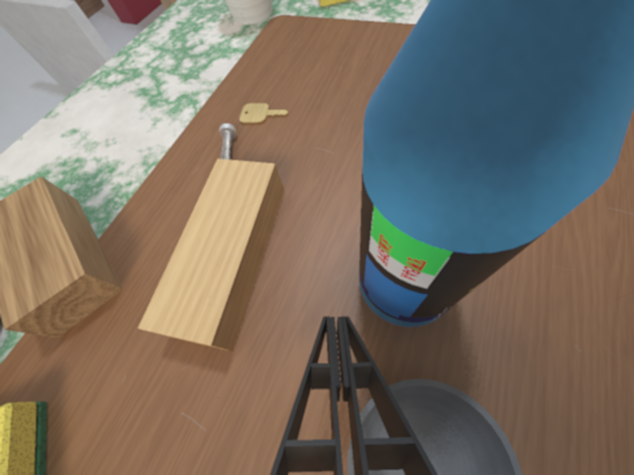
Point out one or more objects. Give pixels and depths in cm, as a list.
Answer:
- bolt (228, 137): 26.5 cm
- bowl (445, 430): 15.0 cm
- bottle (486, 142): 5.4 cm
- block (218, 256): 18.2 cm
- key (259, 114): 28.5 cm

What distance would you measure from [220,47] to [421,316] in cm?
39.9

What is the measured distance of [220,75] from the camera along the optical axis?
33.4 centimetres

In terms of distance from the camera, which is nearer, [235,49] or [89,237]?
[89,237]

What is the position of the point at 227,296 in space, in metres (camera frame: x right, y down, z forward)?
(-0.053, 0.035, 0.169)

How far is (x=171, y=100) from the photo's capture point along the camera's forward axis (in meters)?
0.324

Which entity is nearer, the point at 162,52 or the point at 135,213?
the point at 135,213

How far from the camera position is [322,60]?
319 mm

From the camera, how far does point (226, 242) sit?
18.6cm

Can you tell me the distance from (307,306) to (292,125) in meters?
0.178

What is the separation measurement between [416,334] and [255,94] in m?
0.282

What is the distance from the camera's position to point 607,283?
0.581 feet

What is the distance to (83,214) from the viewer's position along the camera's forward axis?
25.4cm

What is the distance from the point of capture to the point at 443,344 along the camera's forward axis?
0.566 ft

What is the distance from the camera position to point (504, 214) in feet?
0.202

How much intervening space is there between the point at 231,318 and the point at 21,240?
0.557 feet

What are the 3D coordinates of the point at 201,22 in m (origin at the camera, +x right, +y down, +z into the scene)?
(-0.162, -0.303, 0.399)

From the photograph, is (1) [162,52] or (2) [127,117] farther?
(1) [162,52]
